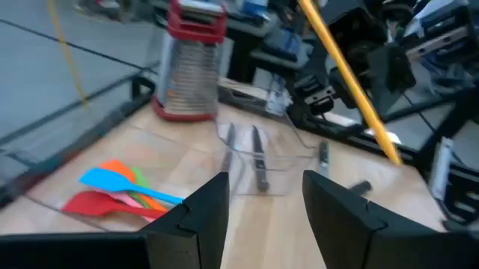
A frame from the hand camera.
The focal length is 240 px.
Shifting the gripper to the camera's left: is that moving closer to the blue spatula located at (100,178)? Yes
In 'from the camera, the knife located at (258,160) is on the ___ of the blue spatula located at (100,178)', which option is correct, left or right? Right
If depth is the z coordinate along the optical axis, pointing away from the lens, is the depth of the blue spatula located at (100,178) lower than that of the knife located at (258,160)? Yes
